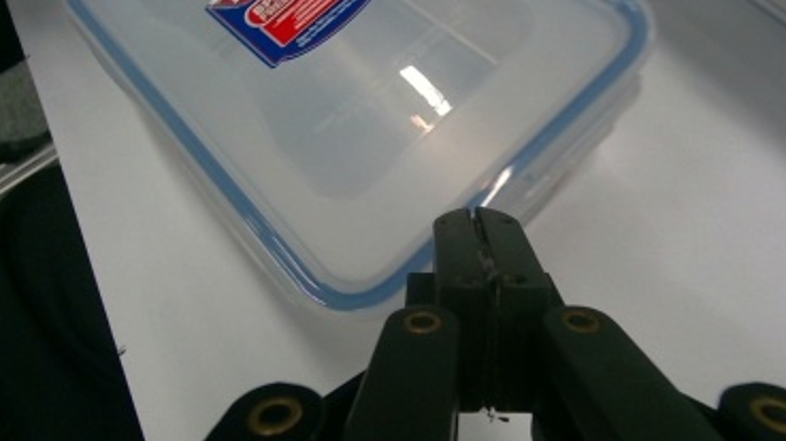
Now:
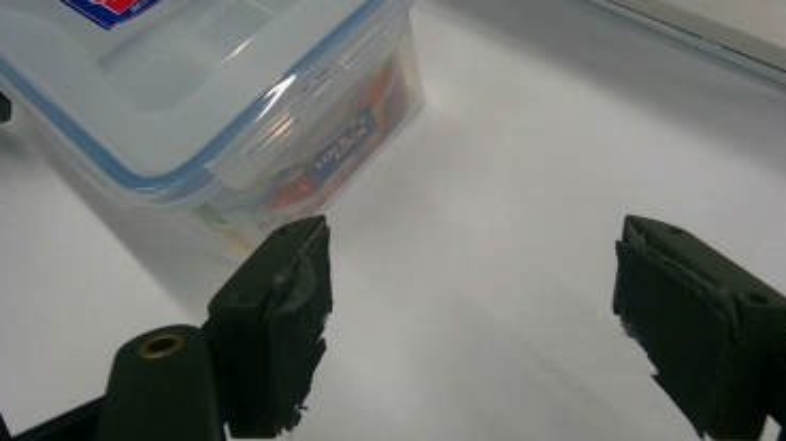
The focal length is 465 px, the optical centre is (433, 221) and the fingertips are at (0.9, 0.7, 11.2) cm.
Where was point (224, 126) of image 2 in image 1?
[429, 229]
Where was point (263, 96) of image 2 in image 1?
[474, 192]
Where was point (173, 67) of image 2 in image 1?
[354, 135]
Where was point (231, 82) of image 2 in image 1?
[427, 166]
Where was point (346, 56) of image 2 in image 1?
[572, 149]
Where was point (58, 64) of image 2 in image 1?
[214, 104]
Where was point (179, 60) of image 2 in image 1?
[361, 127]
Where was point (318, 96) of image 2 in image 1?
[532, 195]
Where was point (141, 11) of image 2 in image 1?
[311, 47]
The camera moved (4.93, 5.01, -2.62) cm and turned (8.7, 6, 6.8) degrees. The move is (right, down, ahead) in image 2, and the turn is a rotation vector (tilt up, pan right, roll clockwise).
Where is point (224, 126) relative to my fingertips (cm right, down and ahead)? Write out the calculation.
In image 1: (429, 229)
Lens distortion: small
Without the rotation = (429, 229) rotated by (-8.7, -6, -6.8) degrees = (385, 304)
Shift in y = 304 - 126 = 178 px
Pixels from centre = 304 - 221 = 83 px
Depth = (focal length · move down - pixels from centre · move ahead) / shift = (465 · 5.01 - 83 · (-2.62)) / 178 = (2329.65 - (-217.46)) / 178 = 2547.11 / 178 = 14.3 cm
Right of the camera = (x - centre x) · depth / focal length = (224 - 433) · 14.3 / 465 = -6.4 cm
Down from the camera = (y - centre y) · depth / focal length = (126 - 221) · 14.3 / 465 = -2.9 cm
Offset = (right, down, depth) - fingertips = (-6.4, -2.9, 14.3) - (0.9, 0.7, 11.2) = (-7.3, -3.6, 3.1) cm
Between the fingers? no
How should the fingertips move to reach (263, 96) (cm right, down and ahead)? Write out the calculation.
In image 1: (474, 192)
Lens distortion: small
Without the rotation = (474, 192) rotated by (-8.7, -6, -6.8) degrees = (426, 261)
Shift in y = 261 - 96 = 165 px
Pixels from centre = 261 - 221 = 40 px
Depth = (focal length · move down - pixels from centre · move ahead) / shift = (465 · 5.01 - 40 · (-2.62)) / 165 = (2329.65 - (-104.8)) / 165 = 2434.45 / 165 = 14.8 cm
Right of the camera = (x - centre x) · depth / focal length = (263 - 433) · 14.8 / 465 = -5.4 cm
Down from the camera = (y - centre y) · depth / focal length = (96 - 221) · 14.8 / 465 = -4.0 cm
Offset = (right, down, depth) - fingertips = (-5.4, -4.0, 14.8) - (0.9, 0.7, 11.2) = (-6.3, -4.7, 3.6) cm
Between the fingers? no
